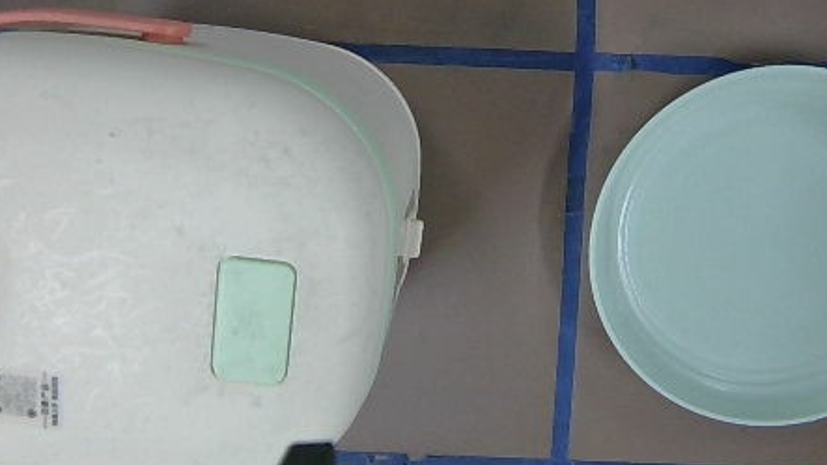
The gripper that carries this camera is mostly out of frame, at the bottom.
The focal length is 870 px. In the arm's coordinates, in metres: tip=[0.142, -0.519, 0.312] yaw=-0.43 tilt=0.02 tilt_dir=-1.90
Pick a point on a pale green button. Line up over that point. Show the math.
Pale green button: at (254, 290)
Where the gripper would land: (552, 167)
Gap right in the picture ≈ -0.106 m
Gap up in the picture ≈ -0.009 m
Picture right, in the arm's axes = (cos(yaw), sin(yaw)) = (cos(-0.43), sin(-0.43)) = (0.909, -0.417)
Picture up, in the arm's axes = (-sin(yaw), cos(yaw)) = (0.417, 0.909)
Move = gap right * picture right + gap up * picture up = -0.106 * (0.909, -0.417) + (-0.009) * (0.417, 0.909) = (-0.100, 0.036) m
New position = tip + move = (0.142, -0.519) + (-0.100, 0.036) = (0.042, -0.483) m
Distance to move = sqrt((-0.100)^2 + 0.036^2) = 0.106 m
Lined up before moving (within 0.02 m)? 0.106 >= 0.02, so no
